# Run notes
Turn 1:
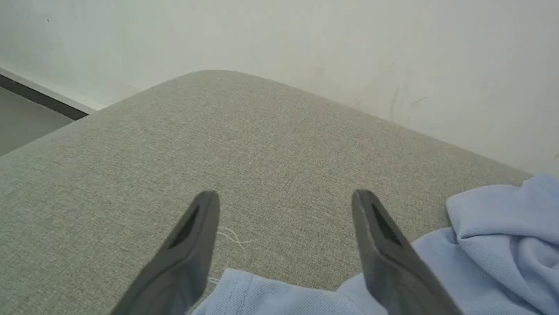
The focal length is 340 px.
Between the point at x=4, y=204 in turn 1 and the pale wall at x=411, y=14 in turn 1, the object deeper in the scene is the pale wall at x=411, y=14 in turn 1.
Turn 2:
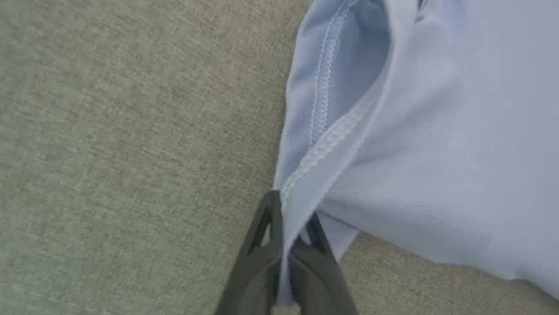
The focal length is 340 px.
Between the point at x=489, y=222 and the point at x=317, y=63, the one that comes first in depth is the point at x=317, y=63.
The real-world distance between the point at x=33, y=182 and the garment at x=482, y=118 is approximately 22.3 cm.
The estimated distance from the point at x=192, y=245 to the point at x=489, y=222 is 16.2 cm.
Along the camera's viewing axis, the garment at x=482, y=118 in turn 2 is 20.0 cm out.
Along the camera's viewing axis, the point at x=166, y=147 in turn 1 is 31.8 cm out.
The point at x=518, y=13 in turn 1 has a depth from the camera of 44.5 cm.
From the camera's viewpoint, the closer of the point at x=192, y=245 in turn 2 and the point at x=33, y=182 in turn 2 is the point at x=33, y=182 in turn 2.
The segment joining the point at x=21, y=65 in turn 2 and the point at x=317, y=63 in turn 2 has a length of 10.6 cm.
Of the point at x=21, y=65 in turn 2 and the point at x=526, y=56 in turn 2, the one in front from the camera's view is the point at x=21, y=65 in turn 2.
